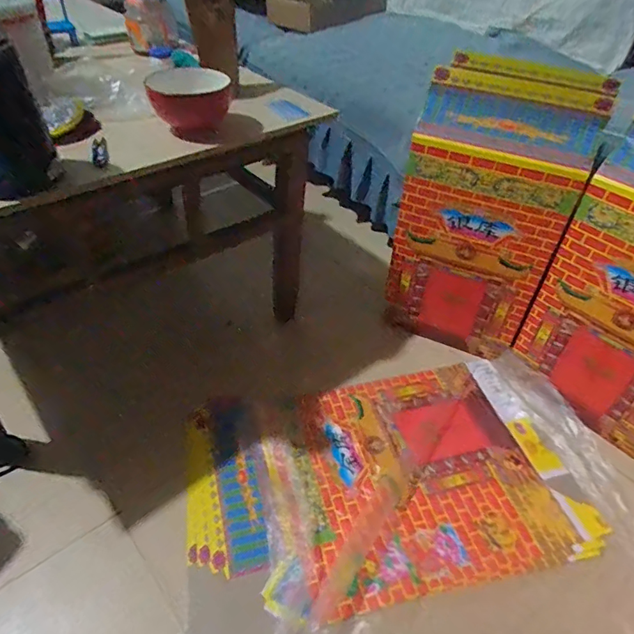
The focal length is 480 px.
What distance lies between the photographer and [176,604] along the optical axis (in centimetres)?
76.4

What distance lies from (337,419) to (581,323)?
529 millimetres

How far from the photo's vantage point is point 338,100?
1.43 metres

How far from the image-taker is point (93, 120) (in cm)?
77.1

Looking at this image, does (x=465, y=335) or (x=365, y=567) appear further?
(x=465, y=335)

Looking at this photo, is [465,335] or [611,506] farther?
[465,335]

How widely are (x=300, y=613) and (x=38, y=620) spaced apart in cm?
40.6

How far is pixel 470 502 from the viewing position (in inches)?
35.28

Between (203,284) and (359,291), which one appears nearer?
(203,284)

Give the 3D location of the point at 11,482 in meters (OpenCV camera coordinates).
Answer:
(-0.584, 0.316, 0.910)

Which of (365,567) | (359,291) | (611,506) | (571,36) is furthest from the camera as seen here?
(571,36)

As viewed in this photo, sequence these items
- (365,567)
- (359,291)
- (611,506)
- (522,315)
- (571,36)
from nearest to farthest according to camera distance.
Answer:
(365,567) → (611,506) → (522,315) → (359,291) → (571,36)

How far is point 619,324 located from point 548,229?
0.723ft

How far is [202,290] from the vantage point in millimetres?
1076

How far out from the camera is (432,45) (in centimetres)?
139.5

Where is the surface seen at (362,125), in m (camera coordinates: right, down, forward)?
(0.133, -0.567, 1.409)

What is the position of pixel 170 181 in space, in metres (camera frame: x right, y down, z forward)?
(-0.236, -0.219, 0.768)

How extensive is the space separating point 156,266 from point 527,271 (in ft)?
2.46

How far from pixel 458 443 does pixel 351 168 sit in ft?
2.86

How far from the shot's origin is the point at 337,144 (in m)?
1.42

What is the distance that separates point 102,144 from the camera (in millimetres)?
745

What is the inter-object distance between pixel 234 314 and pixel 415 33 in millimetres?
1013

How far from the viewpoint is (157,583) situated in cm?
78.2
